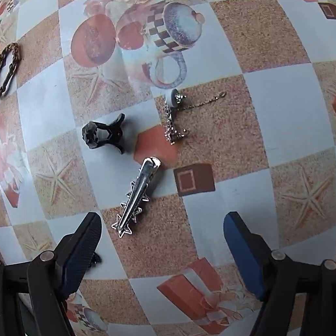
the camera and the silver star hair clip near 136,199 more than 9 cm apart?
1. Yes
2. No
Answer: 1. Yes
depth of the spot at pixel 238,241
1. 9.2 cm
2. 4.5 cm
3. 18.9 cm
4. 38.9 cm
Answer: 1. 9.2 cm
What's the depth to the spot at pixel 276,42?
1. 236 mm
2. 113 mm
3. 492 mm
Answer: 2. 113 mm
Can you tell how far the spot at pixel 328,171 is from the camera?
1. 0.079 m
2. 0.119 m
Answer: 2. 0.119 m
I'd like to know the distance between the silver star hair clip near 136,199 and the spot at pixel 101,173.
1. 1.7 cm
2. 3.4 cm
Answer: 2. 3.4 cm
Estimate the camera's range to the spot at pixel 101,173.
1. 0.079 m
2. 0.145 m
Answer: 2. 0.145 m
